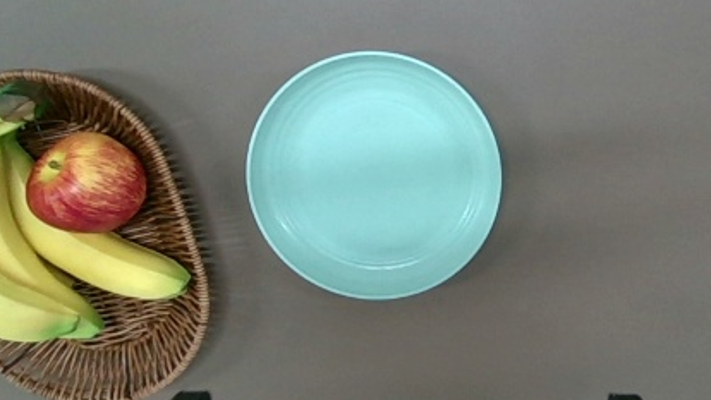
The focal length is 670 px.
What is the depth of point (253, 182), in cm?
51.6
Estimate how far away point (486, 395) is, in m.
0.581
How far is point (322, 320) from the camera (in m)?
0.566
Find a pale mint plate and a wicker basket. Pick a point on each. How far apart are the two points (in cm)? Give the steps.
Pale mint plate: pixel (373, 165), depth ≈ 53.5 cm
Wicker basket: pixel (148, 342), depth ≈ 55.5 cm
Offset across the image ≈ 24.2 cm
Depth offset = 55.5 − 53.5 = 2.0 cm
Straight-line distance = √(offset across the image² + depth offset²) = √(24.2² + 2.0²) = 24.3 cm
